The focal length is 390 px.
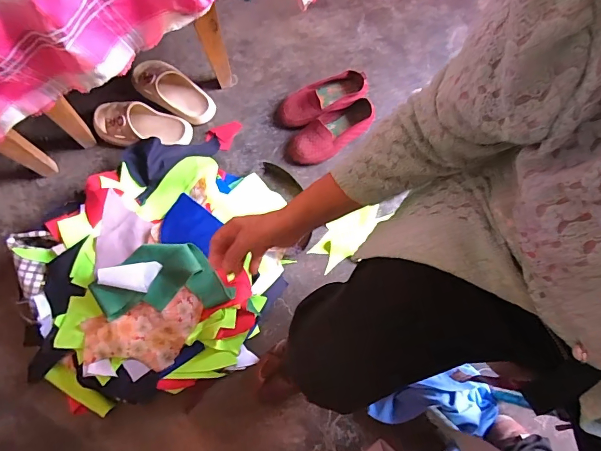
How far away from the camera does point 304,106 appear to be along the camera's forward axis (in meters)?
0.908

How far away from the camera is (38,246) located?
751 millimetres

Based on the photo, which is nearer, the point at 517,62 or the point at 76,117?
the point at 517,62

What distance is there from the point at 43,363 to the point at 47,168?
41.7 cm

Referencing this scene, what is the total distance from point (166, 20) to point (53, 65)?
0.174m

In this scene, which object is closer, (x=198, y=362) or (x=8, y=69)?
(x=8, y=69)

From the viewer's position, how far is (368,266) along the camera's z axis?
40.5 cm

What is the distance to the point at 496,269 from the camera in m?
0.379

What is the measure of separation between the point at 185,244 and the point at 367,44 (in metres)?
0.681

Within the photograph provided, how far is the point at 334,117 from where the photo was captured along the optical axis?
89.4cm

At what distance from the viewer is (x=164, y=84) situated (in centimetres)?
91.3

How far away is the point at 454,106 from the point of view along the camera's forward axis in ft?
1.054

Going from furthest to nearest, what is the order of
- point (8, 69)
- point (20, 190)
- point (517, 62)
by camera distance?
point (20, 190) > point (8, 69) > point (517, 62)

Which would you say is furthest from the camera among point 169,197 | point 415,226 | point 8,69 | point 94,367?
point 169,197

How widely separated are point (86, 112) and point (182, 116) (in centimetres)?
25.8

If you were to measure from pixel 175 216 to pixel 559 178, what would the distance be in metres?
0.671

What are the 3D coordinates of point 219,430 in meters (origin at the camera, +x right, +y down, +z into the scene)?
(-0.155, 0.392, 0.747)

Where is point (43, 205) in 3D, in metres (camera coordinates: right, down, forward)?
(-0.566, -0.044, 0.868)

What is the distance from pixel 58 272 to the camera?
2.439 ft

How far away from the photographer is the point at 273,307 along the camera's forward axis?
2.656ft

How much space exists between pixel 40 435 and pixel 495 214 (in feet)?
2.910

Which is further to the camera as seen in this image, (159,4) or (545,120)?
(159,4)

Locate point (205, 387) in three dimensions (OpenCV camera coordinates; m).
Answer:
(-0.184, 0.316, 0.763)
